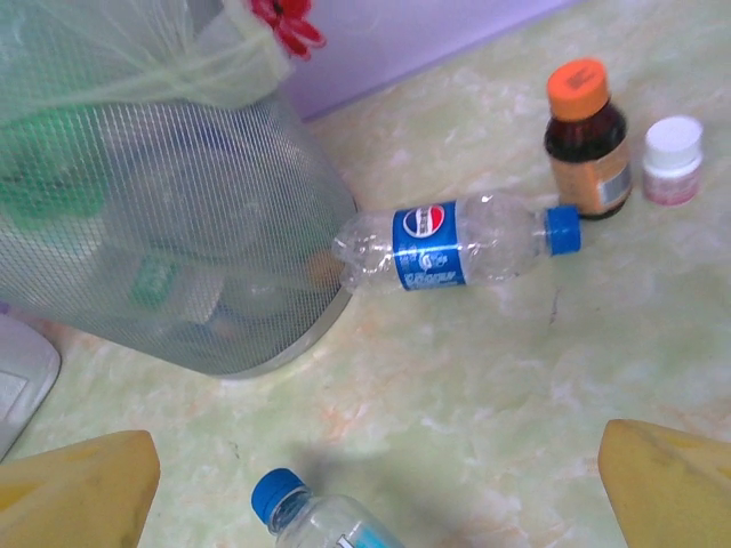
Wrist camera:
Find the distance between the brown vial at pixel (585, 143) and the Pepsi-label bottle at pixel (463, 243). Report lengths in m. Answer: Approx. 0.086 metres
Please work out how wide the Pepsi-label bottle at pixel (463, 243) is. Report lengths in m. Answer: Approx. 0.054 metres
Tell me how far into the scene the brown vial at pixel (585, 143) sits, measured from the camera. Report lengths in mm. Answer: Approx. 242 millimetres
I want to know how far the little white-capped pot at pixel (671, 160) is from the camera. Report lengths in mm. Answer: Approx. 243 millimetres
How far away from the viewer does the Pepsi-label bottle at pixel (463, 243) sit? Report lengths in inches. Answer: Approx. 10.7 inches
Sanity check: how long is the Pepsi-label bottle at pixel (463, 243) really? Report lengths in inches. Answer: Approx. 5.8 inches
